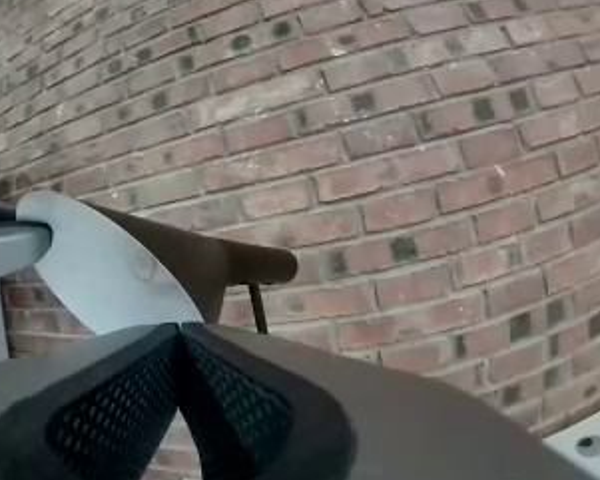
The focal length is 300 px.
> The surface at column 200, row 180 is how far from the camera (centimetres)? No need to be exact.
around 49 centimetres
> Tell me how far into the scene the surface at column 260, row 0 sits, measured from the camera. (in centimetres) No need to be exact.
around 45 centimetres
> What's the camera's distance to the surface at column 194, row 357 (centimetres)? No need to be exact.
around 10 centimetres
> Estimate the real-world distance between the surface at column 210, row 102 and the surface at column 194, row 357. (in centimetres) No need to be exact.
around 48 centimetres
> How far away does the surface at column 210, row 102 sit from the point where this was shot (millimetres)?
around 473 millimetres
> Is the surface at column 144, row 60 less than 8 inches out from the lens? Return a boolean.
false
